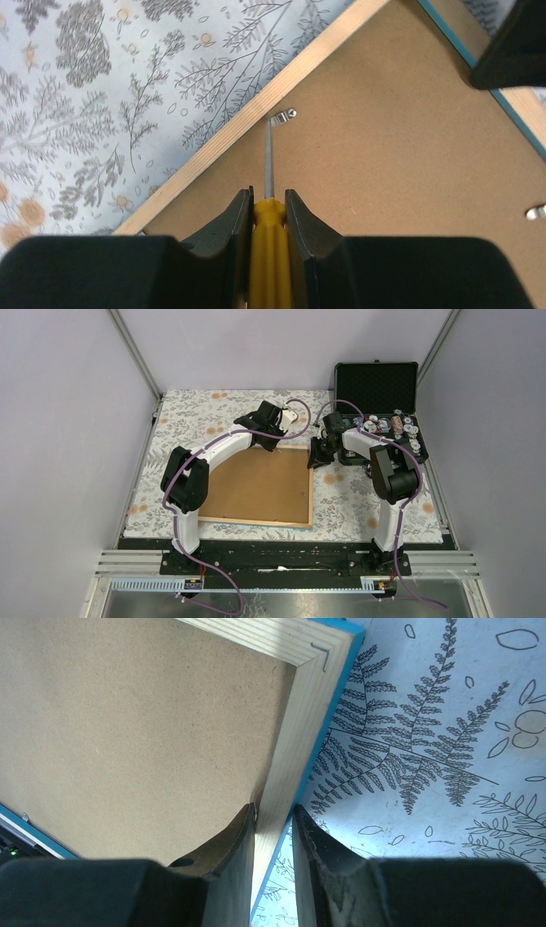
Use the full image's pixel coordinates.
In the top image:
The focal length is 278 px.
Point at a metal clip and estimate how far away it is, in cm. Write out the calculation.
Position in the image: (282, 116)
Endpoints: (271, 122), (296, 110)
Size in the image = sqrt((296 - 271)^2 + (122 - 110)^2) = 28 px
Actual size ≈ 2.1 cm
Depth = focal length * actual size / size in the image = 278 * 2.1 / 28 = 20.9 cm
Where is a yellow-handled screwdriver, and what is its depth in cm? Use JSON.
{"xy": [268, 257], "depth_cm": 9.7}
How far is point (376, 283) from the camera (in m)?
0.030
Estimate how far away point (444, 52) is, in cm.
19.0
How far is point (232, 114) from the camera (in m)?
0.229
